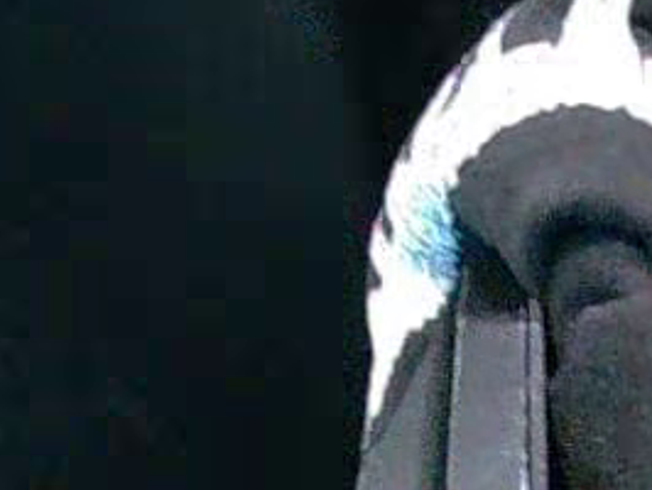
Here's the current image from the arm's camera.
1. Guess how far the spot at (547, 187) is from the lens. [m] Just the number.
0.087
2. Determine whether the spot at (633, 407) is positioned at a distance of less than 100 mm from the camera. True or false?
true
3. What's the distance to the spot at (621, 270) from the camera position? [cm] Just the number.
8.2
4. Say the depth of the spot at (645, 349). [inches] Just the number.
3.0
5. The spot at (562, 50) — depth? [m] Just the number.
0.103
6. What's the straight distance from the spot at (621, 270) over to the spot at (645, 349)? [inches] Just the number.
0.3
